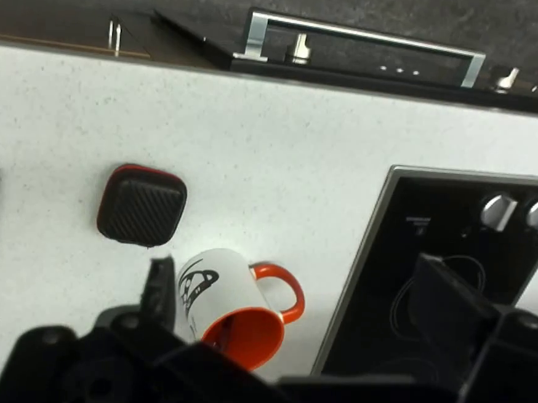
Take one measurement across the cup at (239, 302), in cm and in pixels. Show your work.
True span ≈ 12.1 cm
Edges: (182, 267), (284, 330)
Span in the image = √((284 - 182)² + (330 - 267)²) = 120 px
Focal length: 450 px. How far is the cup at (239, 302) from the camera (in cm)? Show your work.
Depth = focal length × true span / span in the image = 450 × 12.1 / 120 = 45.4 cm
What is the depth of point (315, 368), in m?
0.610
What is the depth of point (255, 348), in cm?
44.5
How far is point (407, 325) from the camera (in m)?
0.609
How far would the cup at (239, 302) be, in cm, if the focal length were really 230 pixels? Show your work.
Depth = focal length × true span / span in the image = 230 × 12.1 / 120 = 23.2 cm
